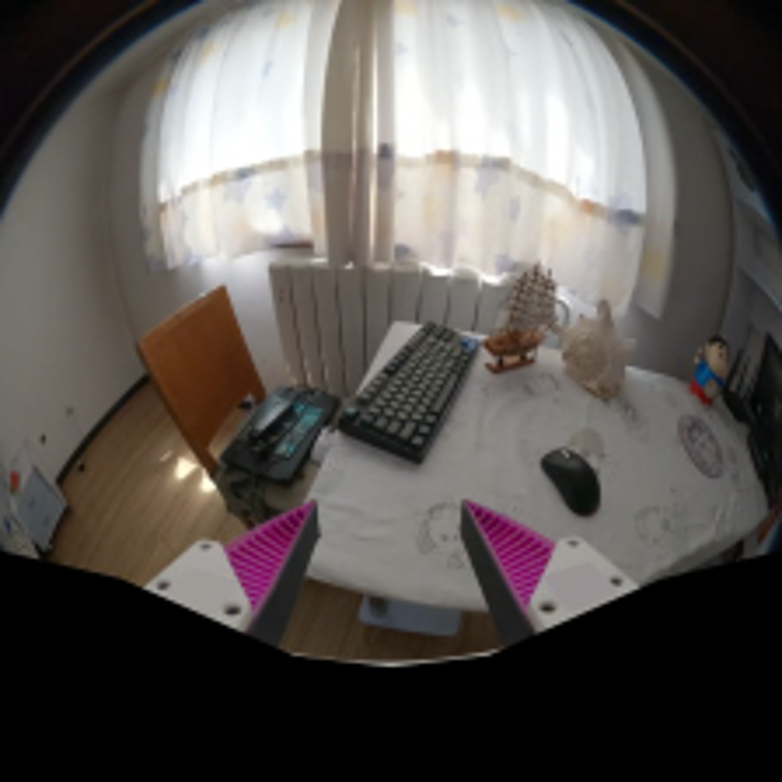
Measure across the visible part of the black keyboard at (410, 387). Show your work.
Actual size ≈ 12.9 cm
Edges: (380, 371), (447, 407)
Apparent size = √((447 − 380)² + (407 − 371)²) = 76 px
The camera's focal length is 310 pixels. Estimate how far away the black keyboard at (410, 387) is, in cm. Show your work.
Depth = focal length × actual size / apparent size = 310 × 12.9 / 76 = 52.6 cm
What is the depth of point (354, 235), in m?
0.76
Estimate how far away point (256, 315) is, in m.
1.19
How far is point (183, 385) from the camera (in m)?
0.63
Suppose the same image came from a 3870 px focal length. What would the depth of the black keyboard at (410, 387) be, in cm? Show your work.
Depth = focal length × actual size / apparent size = 3870 × 12.9 / 76 = 656.9 cm
